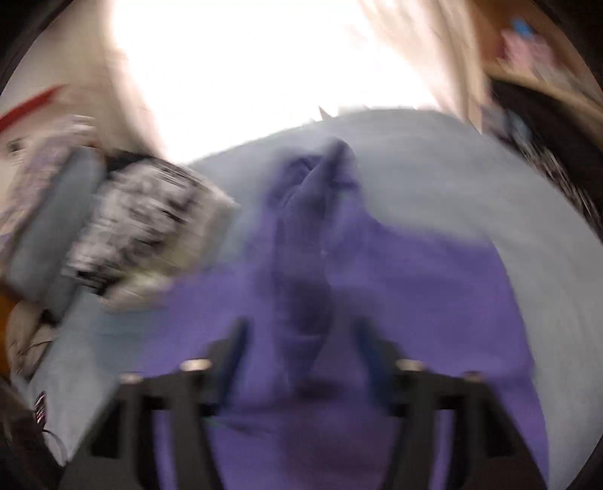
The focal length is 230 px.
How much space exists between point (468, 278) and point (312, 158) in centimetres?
38.3

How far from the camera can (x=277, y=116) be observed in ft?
3.285

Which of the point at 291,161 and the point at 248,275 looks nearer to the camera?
the point at 248,275

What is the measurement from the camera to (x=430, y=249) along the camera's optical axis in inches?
10.92

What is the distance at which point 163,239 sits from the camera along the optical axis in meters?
0.323

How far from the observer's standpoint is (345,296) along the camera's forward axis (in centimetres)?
26.6

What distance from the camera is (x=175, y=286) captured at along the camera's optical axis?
1.142ft

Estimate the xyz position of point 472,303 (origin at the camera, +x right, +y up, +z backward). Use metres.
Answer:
(0.189, -0.048, -0.204)

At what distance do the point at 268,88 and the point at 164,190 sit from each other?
2.911ft

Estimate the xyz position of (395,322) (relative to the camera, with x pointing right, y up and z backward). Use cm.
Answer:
(9.9, -6.6, -22.4)

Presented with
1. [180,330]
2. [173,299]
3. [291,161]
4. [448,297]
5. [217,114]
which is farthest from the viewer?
[217,114]

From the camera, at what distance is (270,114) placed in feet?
3.256

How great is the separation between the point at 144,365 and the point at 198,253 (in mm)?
226

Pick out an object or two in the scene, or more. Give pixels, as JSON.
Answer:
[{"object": "sleeve", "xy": [309, 264]}]

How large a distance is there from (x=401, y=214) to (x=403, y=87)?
90.8 centimetres

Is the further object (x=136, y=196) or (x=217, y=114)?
(x=217, y=114)

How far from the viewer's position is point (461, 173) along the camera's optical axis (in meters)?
0.381

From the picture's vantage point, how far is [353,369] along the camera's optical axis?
0.668ft
